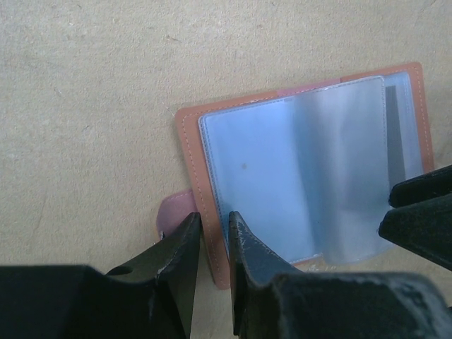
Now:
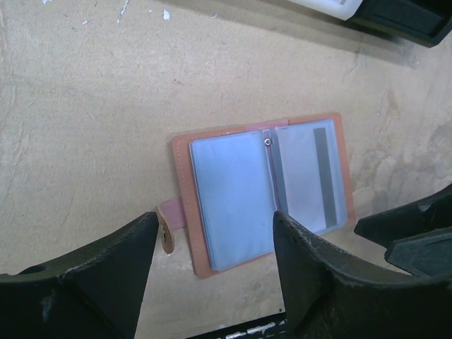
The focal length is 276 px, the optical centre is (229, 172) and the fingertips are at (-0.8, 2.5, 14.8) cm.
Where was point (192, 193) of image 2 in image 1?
[206, 185]
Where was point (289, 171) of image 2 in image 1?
[344, 150]
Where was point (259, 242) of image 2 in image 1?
[296, 245]
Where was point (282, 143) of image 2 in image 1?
[331, 112]
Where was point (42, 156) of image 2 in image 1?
[3, 147]
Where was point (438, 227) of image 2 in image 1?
out of view
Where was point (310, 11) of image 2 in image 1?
out of view
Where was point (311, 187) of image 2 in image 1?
[373, 172]
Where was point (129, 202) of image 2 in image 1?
[116, 200]
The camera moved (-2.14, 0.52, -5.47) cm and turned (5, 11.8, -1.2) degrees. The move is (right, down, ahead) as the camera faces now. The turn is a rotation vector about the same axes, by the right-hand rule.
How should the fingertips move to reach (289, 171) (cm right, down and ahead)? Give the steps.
In image 1: (344, 150)
Lens distortion: small
With the camera's turn undone = (344, 150) rotated by (-5, -11.8, 1.2) degrees = (282, 176)
Shift in x = 282 - 289 = -7 px, too small to triangulate
Depth by eye ≈ 22.2 cm
Right of the camera = (x - centre x) · depth / focal length = (289 - 229) · 22.2 / 276 = 4.8 cm
Down from the camera = (y - centre y) · depth / focal length = (171 - 172) · 22.2 / 276 = -0.1 cm
From the fingertips = (right, down, depth) - fingertips = (4.8, -0.1, 22.2) - (-0.8, 2.5, 14.8) = (5.6, -2.6, 7.4) cm
Would the fingertips close on that exact spot? no
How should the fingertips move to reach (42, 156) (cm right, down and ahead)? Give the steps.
In image 1: (3, 147)
Lens distortion: small
With the camera's turn undone = (3, 147) rotated by (-5, -11.8, 1.2) degrees = (-111, 162)
Shift in x = -111 - 42 = -153 px
Pixels from centre = -111 - 229 = -340 px
Depth = (focal length · move right - pixels from centre · move ahead) / shift = (276 · (-2.14) - (-340) · (-5.47)) / (-153) = (-590.64 - 1859.8) / (-153) = -2450.44 / (-153) = 16.0 cm
Right of the camera ≈ -11.0 cm
Down from the camera ≈ -0.9 cm
From the fingertips = (right, down, depth) - fingertips = (-11.0, -0.9, 16.0) - (-0.8, 2.5, 14.8) = (-10.2, -3.4, 1.2) cm
Would the fingertips close on that exact spot? no
